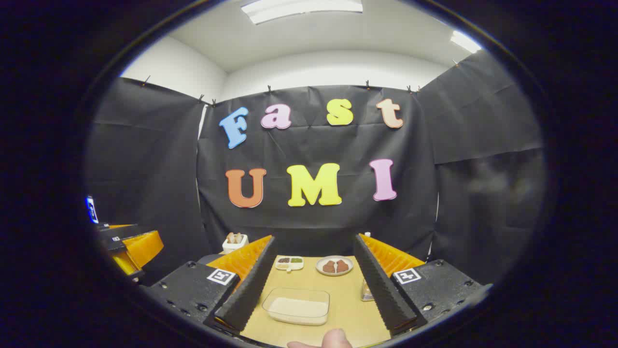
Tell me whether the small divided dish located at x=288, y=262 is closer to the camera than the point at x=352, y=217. yes
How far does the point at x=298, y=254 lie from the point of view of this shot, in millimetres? 934
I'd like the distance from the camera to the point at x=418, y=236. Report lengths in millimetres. 845
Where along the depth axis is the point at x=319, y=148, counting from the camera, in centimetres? 104.1
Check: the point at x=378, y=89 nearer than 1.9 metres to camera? yes
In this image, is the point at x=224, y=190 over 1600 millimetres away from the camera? no
